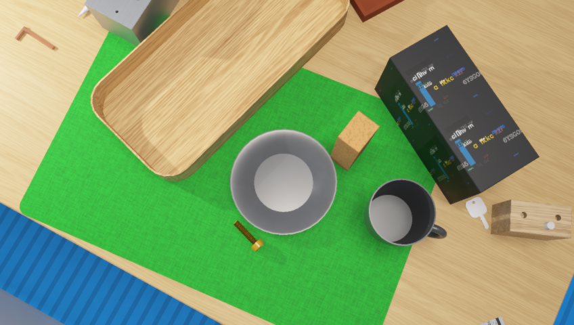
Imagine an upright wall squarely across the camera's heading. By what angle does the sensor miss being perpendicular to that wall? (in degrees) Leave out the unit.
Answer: 11
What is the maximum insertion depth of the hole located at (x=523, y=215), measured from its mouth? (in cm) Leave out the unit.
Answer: 1
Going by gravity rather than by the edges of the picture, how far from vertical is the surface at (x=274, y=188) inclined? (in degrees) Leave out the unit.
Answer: 90
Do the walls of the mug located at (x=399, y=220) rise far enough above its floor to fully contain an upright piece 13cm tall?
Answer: No
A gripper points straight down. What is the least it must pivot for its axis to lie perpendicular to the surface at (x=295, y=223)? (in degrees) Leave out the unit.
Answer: 23
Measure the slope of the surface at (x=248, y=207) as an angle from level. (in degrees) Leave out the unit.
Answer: 23
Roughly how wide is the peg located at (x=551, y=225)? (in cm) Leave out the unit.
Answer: 1
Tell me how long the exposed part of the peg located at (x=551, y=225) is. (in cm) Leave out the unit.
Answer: 1
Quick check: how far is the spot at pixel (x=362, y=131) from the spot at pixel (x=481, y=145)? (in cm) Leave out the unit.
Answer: 15
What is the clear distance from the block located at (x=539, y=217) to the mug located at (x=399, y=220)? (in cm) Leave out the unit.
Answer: 8
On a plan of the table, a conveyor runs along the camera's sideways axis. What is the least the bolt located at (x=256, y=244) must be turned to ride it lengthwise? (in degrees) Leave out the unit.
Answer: 46
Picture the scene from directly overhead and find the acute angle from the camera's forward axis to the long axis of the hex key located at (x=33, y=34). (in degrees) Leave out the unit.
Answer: 56
